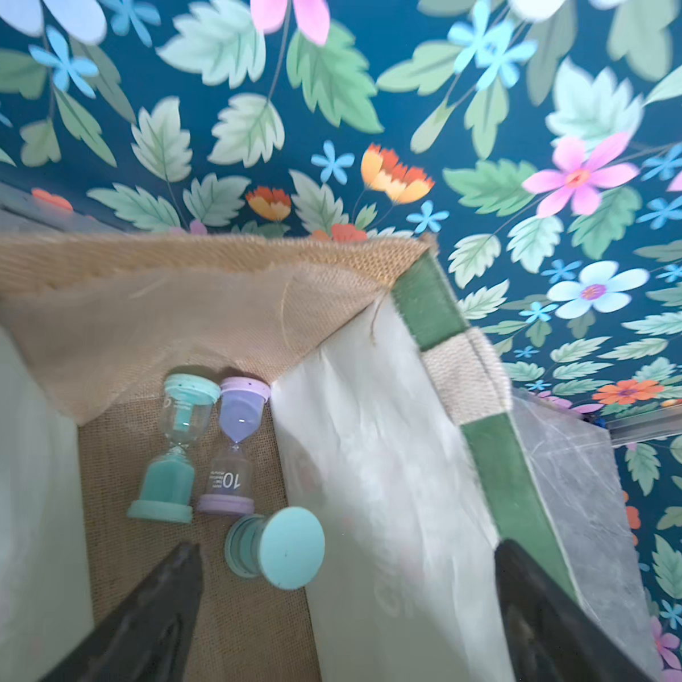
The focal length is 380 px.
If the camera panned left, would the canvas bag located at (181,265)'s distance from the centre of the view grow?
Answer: No.
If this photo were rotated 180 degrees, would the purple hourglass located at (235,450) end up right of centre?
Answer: Yes.
